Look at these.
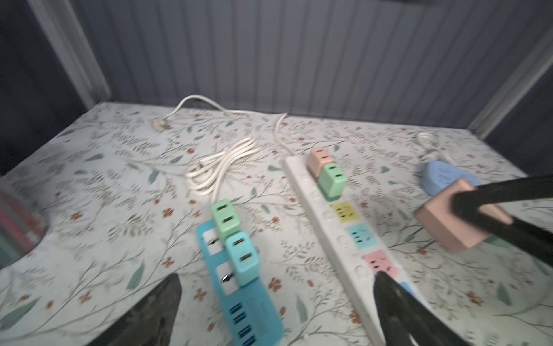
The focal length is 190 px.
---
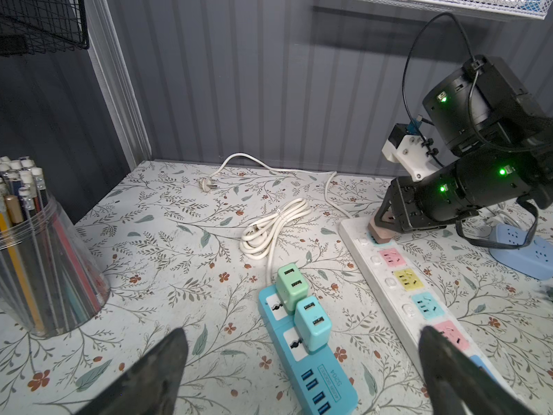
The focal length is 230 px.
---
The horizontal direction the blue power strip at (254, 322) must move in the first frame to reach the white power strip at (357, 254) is right.
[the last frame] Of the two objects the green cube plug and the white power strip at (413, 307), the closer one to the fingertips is the green cube plug.
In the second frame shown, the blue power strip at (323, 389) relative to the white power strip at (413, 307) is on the left.
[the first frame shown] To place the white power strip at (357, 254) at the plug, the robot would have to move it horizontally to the left in the image.
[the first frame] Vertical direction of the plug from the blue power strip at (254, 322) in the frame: up
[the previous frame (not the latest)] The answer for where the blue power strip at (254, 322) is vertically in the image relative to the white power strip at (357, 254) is down.
